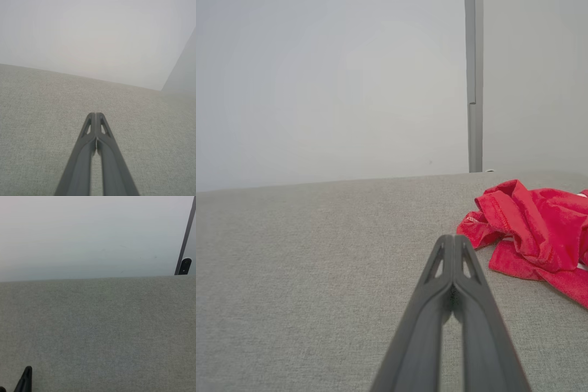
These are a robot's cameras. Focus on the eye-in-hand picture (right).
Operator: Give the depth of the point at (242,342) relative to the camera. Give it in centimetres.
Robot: Approximately 24.2 cm.
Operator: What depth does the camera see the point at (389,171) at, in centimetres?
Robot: Approximately 73.1 cm.
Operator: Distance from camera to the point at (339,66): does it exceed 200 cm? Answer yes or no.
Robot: No.
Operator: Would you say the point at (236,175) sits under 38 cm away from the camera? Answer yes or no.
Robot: No.
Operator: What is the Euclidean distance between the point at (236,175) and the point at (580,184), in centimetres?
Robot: Approximately 83.4 cm.
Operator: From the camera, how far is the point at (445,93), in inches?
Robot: Approximately 23.9 in.
